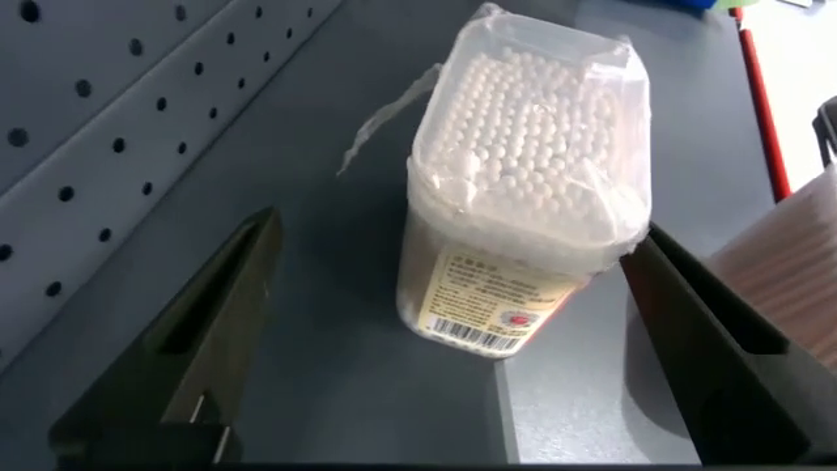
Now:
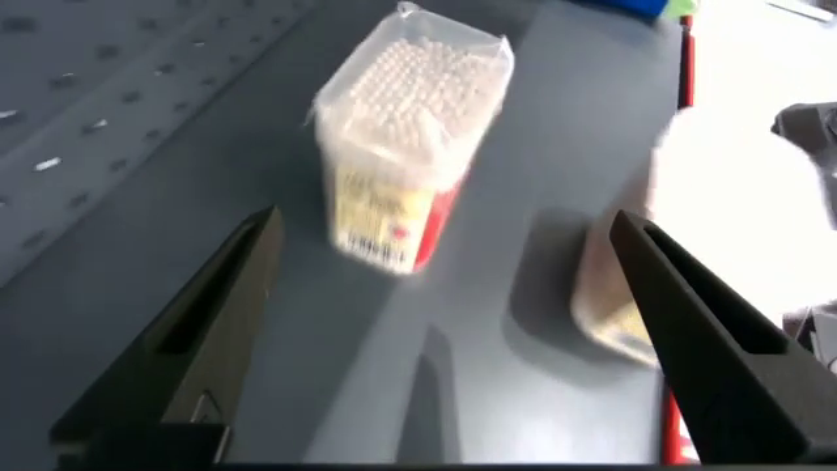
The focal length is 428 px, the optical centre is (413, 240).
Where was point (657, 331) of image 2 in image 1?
on the gripper
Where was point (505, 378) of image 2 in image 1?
out of view
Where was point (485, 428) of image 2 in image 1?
out of view
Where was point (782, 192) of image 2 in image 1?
out of view
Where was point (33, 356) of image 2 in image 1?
out of view
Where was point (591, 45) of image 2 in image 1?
[644, 44]
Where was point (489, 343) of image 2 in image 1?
[614, 436]
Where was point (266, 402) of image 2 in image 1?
out of view
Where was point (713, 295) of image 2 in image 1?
on the gripper
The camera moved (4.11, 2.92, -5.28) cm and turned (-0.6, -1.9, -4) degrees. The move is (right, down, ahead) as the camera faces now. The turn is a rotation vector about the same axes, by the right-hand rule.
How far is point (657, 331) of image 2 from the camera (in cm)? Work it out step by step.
Same point in image 1: it moves with the camera, so can't triangulate
Depth by eye ≈ 10.0 cm
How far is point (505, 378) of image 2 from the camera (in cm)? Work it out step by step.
Same point in image 1: out of view, so can't triangulate
Depth by eye ≈ 20.9 cm
